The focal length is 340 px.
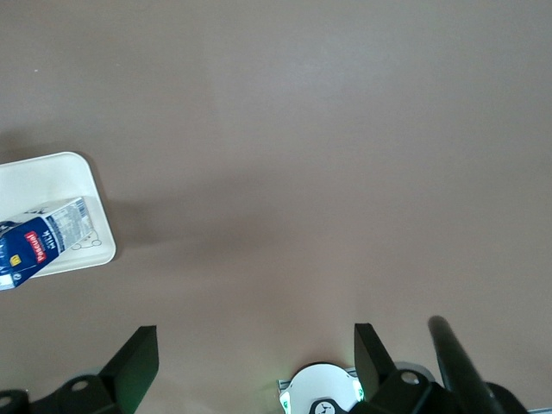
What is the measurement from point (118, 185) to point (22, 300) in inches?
12.90

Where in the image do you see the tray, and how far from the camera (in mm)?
(43, 181), 603 mm

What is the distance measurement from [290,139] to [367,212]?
0.665 feet

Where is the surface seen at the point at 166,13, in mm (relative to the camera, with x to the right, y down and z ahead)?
(-182, -319, 541)

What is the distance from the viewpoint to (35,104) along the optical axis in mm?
574

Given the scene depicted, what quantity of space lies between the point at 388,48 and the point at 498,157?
0.940ft

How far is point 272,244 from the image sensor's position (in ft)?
2.13

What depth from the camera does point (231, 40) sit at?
553 millimetres

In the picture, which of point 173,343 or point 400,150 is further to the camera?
point 173,343

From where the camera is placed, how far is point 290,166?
610 millimetres

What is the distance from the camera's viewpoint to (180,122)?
0.59m

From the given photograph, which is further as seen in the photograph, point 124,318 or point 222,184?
point 124,318

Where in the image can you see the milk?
[39, 246]

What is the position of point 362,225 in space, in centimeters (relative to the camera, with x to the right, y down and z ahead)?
(16.3, 3.3, 64.3)

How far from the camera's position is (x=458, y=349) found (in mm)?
125

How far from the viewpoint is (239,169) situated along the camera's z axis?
0.61 metres

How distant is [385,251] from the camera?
0.66 metres

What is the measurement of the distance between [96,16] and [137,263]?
1.435ft
